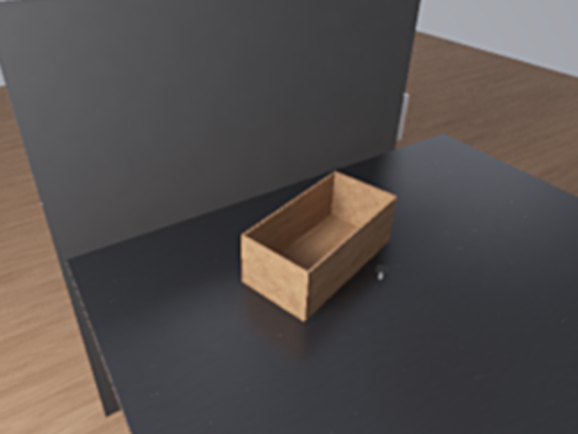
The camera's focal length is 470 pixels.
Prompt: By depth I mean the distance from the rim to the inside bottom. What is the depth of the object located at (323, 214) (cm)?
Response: 12.6

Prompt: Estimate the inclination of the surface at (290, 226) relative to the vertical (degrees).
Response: 0

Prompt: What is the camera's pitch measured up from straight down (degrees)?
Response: 54

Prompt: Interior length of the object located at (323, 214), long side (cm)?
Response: 33.2

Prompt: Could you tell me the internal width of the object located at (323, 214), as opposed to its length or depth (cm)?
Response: 16.2

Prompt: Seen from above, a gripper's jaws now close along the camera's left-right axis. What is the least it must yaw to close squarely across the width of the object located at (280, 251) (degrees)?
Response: 37

